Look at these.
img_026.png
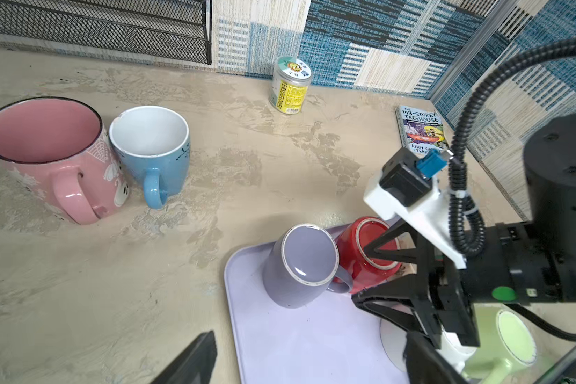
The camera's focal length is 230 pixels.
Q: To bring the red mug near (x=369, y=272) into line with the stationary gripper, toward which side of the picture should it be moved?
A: left
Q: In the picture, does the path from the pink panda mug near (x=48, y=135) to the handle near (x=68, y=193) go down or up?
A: down
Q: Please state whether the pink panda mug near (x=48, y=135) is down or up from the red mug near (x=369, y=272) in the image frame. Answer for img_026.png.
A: up
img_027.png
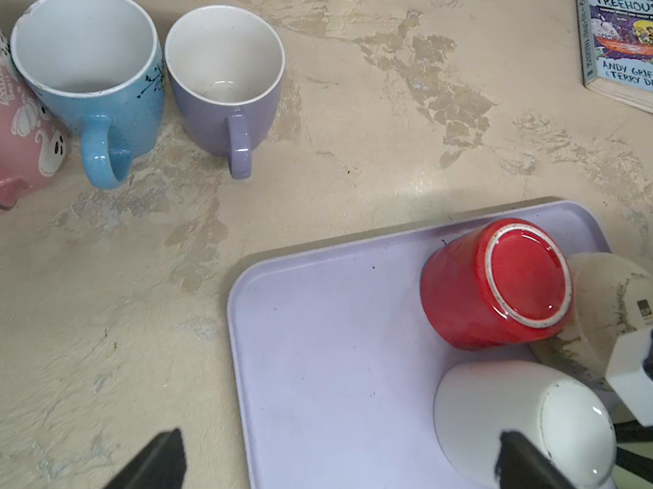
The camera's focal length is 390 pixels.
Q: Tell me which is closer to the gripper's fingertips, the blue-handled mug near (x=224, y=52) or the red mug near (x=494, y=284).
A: red mug
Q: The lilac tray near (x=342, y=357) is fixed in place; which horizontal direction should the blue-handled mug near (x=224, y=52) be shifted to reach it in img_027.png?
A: right
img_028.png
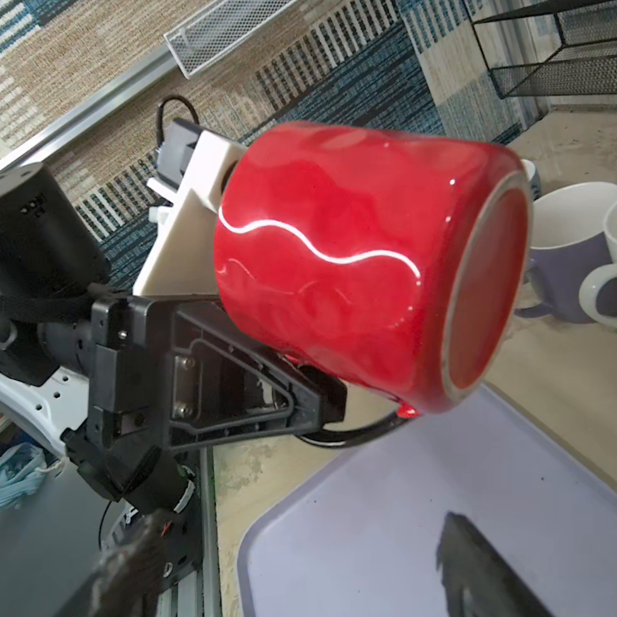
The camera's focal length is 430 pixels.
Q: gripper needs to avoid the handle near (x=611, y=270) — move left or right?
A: left
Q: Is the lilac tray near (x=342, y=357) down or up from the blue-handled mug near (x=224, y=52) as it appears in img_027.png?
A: down
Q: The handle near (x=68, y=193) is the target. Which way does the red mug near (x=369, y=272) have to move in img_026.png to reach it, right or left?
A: left
